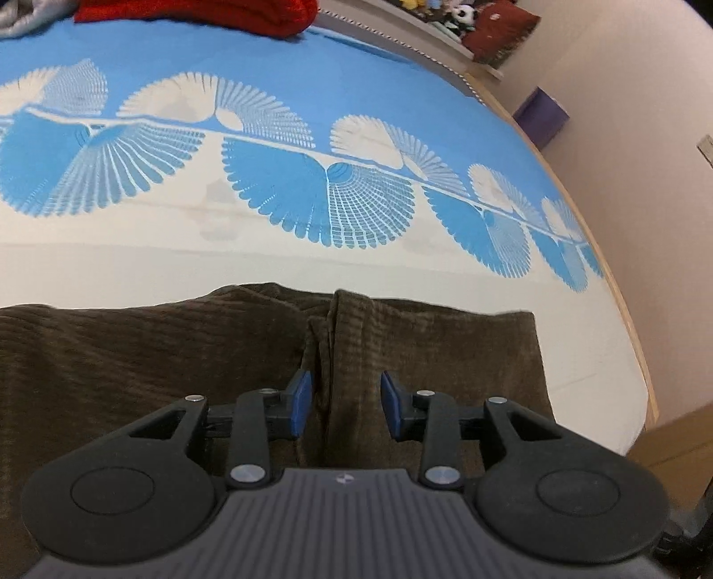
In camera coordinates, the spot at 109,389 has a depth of 6.3 inches.
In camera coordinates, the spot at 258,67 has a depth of 18.9 inches.
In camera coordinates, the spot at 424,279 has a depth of 15.4 inches.
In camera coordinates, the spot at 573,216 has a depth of 32.2 inches.
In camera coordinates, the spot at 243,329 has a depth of 8.5 inches.
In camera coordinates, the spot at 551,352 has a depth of 17.7 inches.
